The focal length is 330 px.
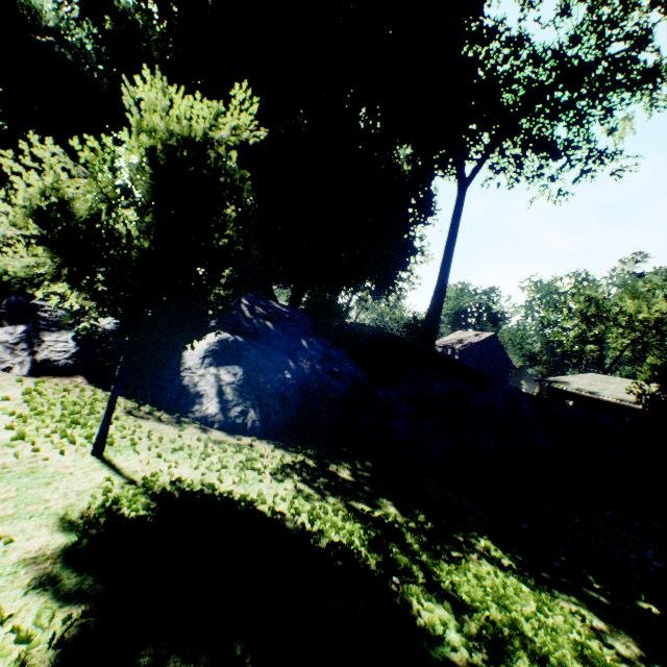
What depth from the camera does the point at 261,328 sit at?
906cm

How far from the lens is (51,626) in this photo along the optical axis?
2297 millimetres

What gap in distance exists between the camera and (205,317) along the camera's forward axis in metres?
4.39

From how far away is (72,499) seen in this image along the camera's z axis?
3602mm

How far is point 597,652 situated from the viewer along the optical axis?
11.1 feet

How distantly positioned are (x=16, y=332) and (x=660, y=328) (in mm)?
58131

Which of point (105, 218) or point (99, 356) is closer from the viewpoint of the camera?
point (105, 218)

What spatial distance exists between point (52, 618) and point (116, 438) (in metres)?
3.18

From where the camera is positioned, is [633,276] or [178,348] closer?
[178,348]

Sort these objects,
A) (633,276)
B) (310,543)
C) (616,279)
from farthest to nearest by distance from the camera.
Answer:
(616,279) > (633,276) > (310,543)

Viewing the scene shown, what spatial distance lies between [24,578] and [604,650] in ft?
18.2

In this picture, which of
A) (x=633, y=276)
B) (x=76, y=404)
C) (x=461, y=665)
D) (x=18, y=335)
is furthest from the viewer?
(x=633, y=276)

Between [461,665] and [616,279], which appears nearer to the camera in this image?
[461,665]

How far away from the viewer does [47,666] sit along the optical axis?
81.4 inches

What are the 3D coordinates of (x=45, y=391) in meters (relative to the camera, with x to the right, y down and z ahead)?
(-5.46, 1.10, 6.32)

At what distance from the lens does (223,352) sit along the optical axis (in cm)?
774

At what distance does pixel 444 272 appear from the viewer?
15.5 metres

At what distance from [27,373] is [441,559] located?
8.34 meters

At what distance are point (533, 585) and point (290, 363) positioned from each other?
20.9 feet

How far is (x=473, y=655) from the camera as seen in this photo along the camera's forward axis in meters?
3.02

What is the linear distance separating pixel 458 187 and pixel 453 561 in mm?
16359

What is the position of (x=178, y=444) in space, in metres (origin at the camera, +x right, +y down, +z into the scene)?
(-2.61, 1.87, 5.63)

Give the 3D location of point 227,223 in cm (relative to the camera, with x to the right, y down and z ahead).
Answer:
(-173, -180, 547)
